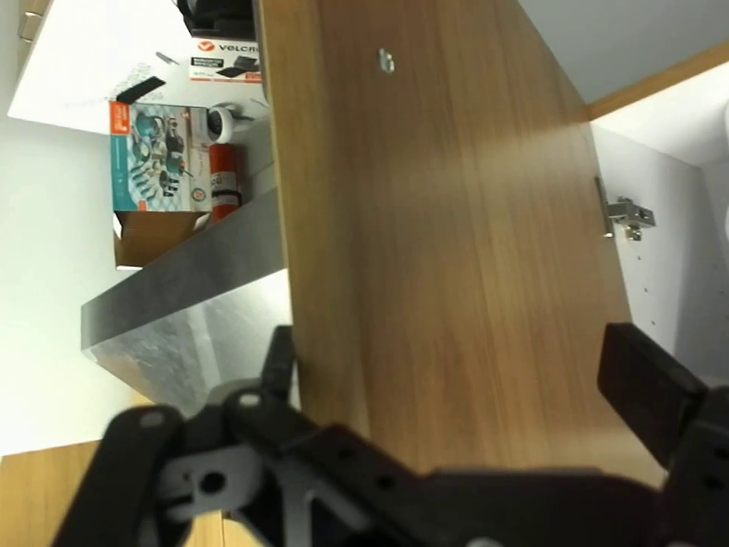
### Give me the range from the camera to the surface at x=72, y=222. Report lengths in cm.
142 cm

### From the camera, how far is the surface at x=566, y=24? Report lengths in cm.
93 cm

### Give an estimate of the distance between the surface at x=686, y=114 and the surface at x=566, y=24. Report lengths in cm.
49 cm

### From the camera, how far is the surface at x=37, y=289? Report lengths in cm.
133 cm

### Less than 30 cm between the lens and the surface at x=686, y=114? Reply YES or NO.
NO

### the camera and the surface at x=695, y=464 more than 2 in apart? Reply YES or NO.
YES

